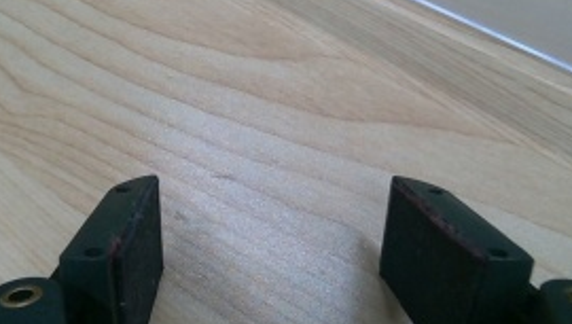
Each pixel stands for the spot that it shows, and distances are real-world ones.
From the spot at column 81, row 284 to the spot at column 217, row 187 it is 0.061 m.
In this image, the depth of the spot at column 248, row 318 is roughly 0.103 m.
The direct distance between the spot at column 513, row 244 and the spot at column 117, row 126 works out to 0.102 m.
